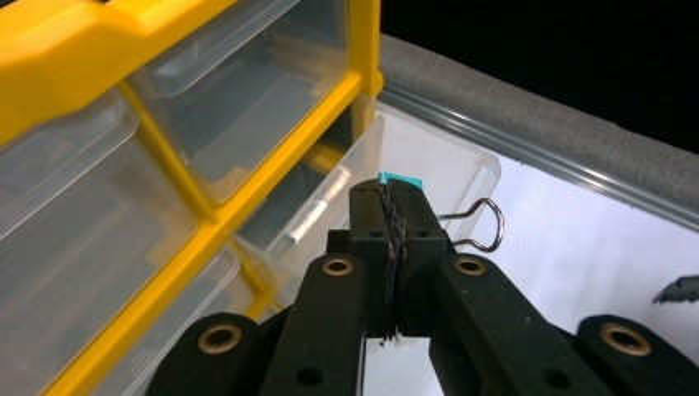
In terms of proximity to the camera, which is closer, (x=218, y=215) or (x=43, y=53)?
(x=43, y=53)

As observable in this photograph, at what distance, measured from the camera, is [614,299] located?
352mm

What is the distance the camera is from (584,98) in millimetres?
1140

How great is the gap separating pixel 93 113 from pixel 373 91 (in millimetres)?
162

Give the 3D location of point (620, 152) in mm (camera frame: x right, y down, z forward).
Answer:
(868, -147, 1136)

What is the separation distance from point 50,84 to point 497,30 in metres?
1.297

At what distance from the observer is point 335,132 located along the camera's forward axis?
27.7 centimetres

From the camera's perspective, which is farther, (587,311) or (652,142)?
(652,142)

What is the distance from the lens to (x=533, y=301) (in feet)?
1.159

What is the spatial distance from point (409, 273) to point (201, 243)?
111 millimetres

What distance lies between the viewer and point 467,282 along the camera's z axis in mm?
69

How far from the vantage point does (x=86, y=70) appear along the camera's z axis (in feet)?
0.267

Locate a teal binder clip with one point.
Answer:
(401,179)

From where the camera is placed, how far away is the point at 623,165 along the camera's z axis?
112.0cm

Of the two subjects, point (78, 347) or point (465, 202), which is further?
point (465, 202)

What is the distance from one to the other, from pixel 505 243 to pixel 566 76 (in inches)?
39.17

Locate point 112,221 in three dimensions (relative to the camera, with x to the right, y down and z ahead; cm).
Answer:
(-8.2, 0.8, 12.3)

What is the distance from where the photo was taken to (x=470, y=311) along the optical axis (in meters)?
0.061
